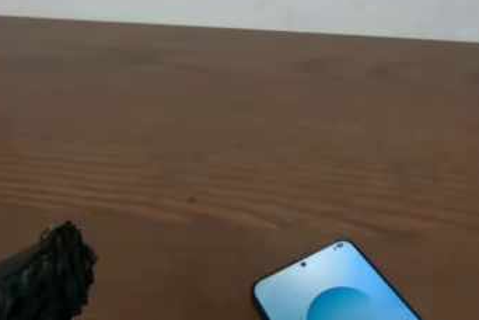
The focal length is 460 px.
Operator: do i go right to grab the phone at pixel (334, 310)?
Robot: Yes.
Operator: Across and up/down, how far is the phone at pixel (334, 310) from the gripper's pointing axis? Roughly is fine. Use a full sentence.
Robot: It's 1 in right and 6 in down in the gripper's frame.
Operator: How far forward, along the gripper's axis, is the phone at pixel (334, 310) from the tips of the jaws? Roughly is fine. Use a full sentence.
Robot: The gripper's remaining advance to be level with the phone at pixel (334, 310) is 4 in.
